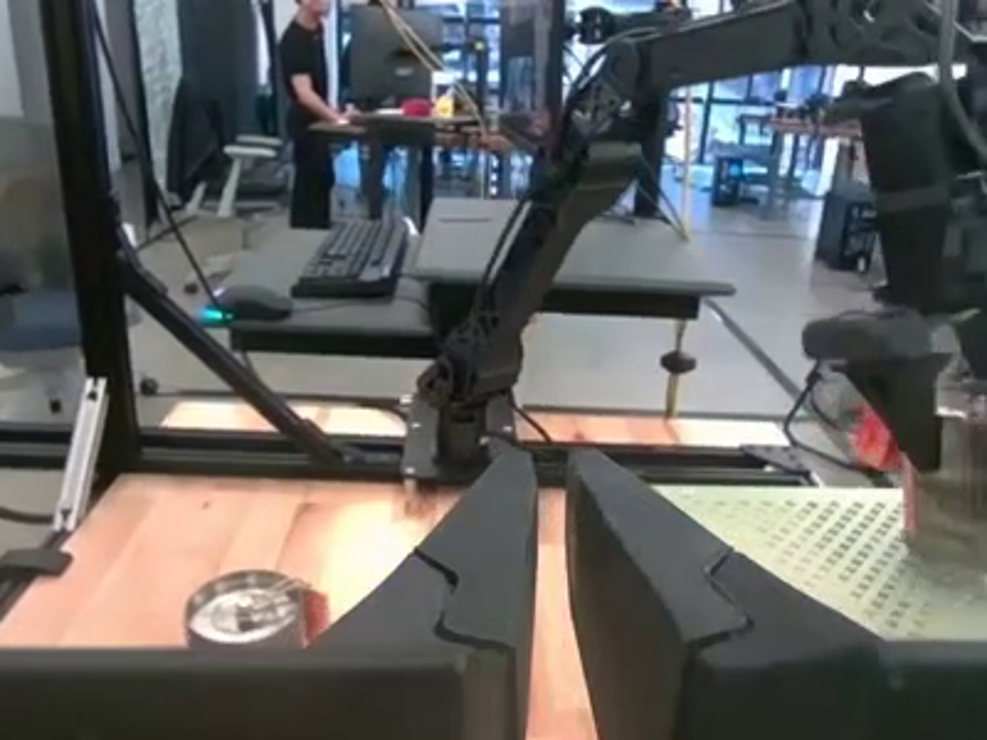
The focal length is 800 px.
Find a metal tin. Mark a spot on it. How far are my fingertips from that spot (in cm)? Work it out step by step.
Where the fingertips would meet: at (555, 488), depth: about 10.9 cm
Metal tin: at (245, 605), depth: about 51.6 cm
Ahead = object depth - fingertip depth = 51.6 - 10.9 = 40.7 cm
Right of the fingertips: about -16.1 cm
Down from the fingertips: about 14.5 cm
Straight-line distance = sqrt(ahead^2 + right^2 + down^2) = sqrt(40.7^2 + (-16.1)^2 + 14.5^2) = 46.1 cm
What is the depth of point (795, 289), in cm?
467.4
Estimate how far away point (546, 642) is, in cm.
62.3
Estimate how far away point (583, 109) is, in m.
0.598
